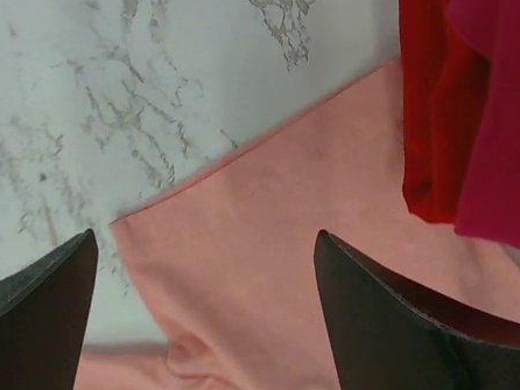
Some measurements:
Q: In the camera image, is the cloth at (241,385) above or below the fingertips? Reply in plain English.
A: The cloth at (241,385) appears below the fingertips in the camera image.
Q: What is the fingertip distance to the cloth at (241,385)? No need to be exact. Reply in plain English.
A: The fingertips are 141mm from the cloth at (241,385).
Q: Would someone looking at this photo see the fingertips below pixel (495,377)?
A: No.
